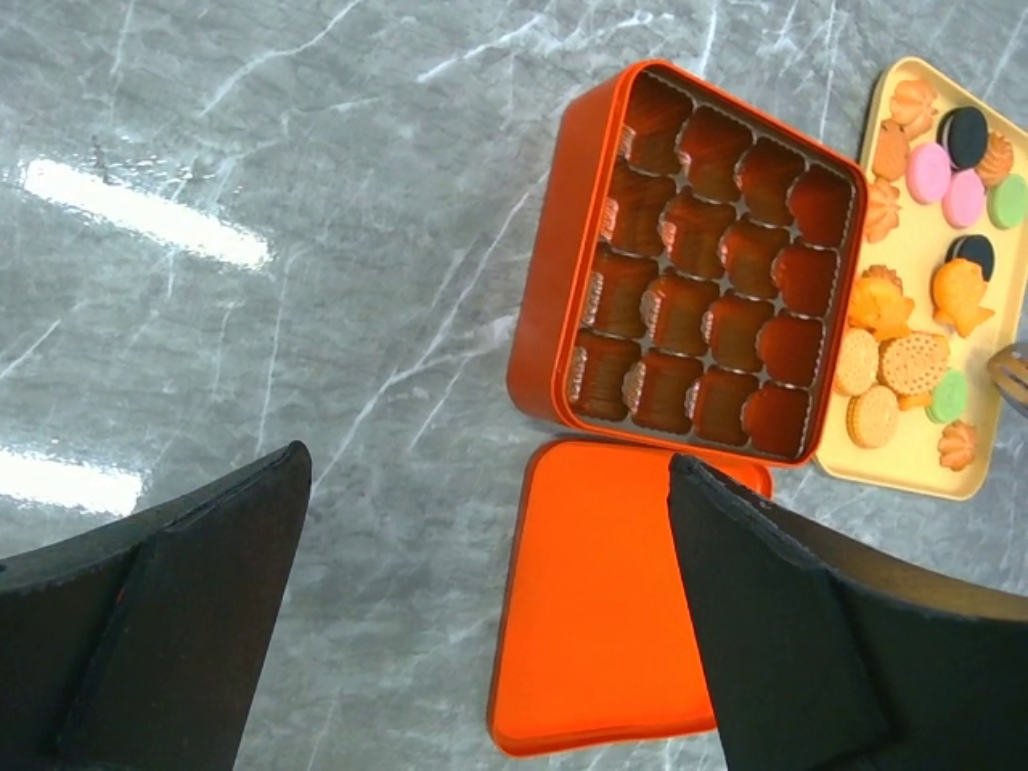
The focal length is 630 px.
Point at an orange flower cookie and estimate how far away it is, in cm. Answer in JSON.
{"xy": [911, 100], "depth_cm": 45.4}
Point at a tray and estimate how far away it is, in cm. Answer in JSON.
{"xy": [911, 249], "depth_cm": 47.8}
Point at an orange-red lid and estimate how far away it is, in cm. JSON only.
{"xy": [598, 657], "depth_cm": 38.7}
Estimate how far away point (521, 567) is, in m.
0.358
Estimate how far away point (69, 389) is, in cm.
26.0
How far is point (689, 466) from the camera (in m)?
0.135
